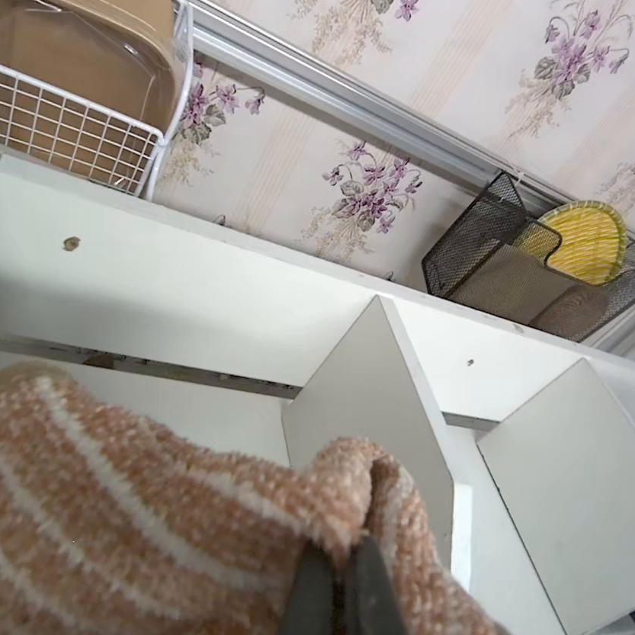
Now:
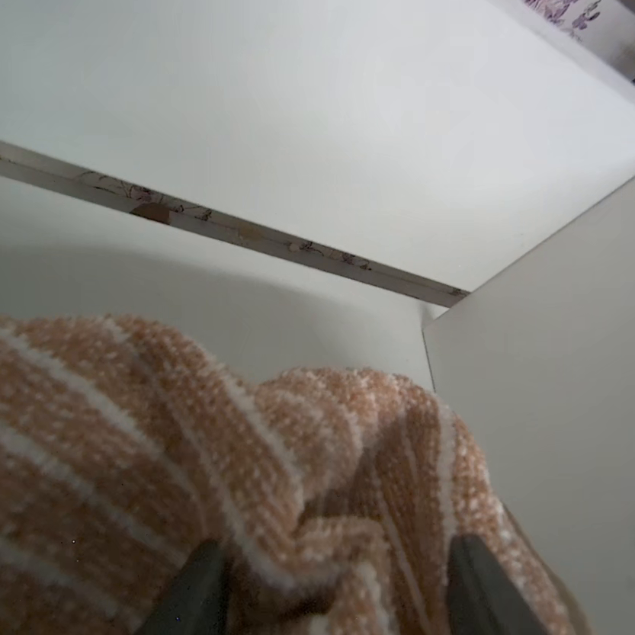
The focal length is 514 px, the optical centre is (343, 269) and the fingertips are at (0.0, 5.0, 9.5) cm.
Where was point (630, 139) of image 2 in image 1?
[349, 295]
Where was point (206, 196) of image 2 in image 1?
[138, 353]
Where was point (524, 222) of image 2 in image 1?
[312, 342]
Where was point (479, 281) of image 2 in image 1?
[305, 380]
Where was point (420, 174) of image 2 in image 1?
[246, 324]
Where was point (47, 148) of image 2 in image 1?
[41, 336]
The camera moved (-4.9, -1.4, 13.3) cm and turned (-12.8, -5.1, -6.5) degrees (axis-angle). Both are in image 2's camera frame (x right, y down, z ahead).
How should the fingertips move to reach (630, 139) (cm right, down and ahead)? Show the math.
Match in image 1: (349, 295)
Lens distortion: small
Corrected for the turn = (349, 295) rotated by (12.8, 5.1, 6.5) degrees = (399, 182)
Shift in x = 399 - 630 = -231 px
Pixels from centre = 399 - 343 = 56 px
Depth = (focal length * move right - pixels from centre * move ahead) / shift = (514 * (-4.9) - 56 * 13.3) / (-231) = (-2518.6 - 744.8) / (-231) = -3263.4 / (-231) = 14.1 cm
Right of the camera ≈ 7.9 cm
Down from the camera ≈ -3.3 cm
From the fingertips = (right, down, depth) - fingertips = (7.9, -3.3, 14.1) - (0.0, 5.0, 9.5) = (7.9, -8.3, 4.6) cm
Between the fingers? no
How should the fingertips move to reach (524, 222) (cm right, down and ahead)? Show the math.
Match in image 1: (312, 342)
Lens distortion: small
Corrected for the turn = (312, 342) rotated by (12.8, 5.1, 6.5) degrees = (356, 225)
Shift in x = 356 - 524 = -168 px
Pixels from centre = 356 - 343 = 13 px
Depth = (focal length * move right - pixels from centre * move ahead) / shift = (514 * (-4.9) - 13 * 13.3) / (-168) = (-2518.6 - 172.9) / (-168) = -2691.5 / (-168) = 16.0 cm
Right of the camera = (x - centre x) * depth / focal length = (524 - 343) * 16.0 / 514 = 5.6 cm
Down from the camera = (y - centre y) * depth / focal length = (222 - 269) * 16.0 / 514 = -1.5 cm
From the fingertips = (right, down, depth) - fingertips = (5.6, -1.5, 16.0) - (0.0, 5.0, 9.5) = (5.6, -6.5, 6.5) cm
Between the fingers? no
